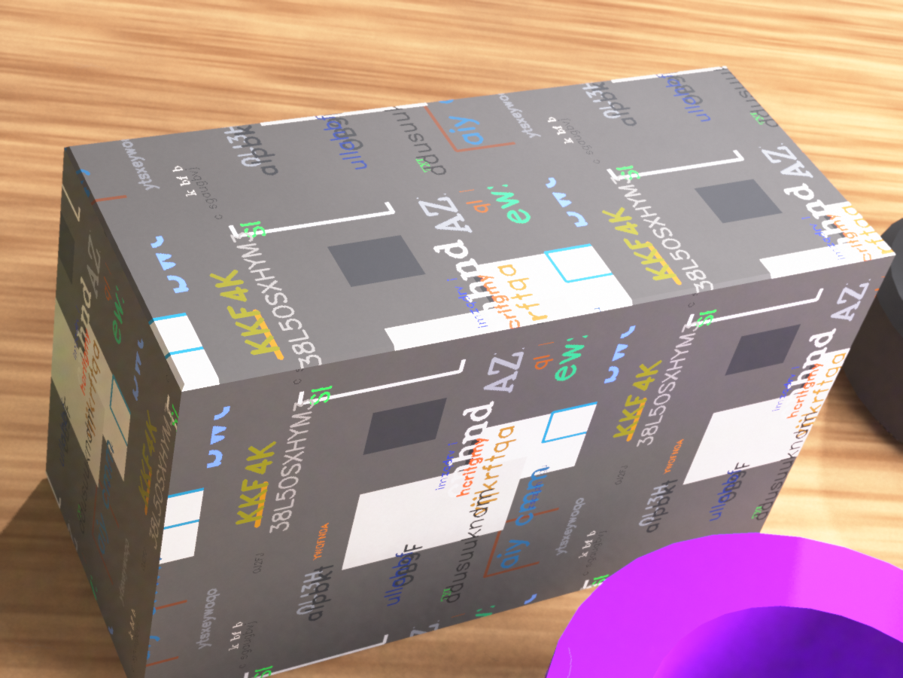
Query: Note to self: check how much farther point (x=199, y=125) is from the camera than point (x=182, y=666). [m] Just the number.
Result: 0.157
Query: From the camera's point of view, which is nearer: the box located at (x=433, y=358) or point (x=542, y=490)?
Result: box located at (x=433, y=358)
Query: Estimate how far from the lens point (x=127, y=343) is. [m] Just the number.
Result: 0.325
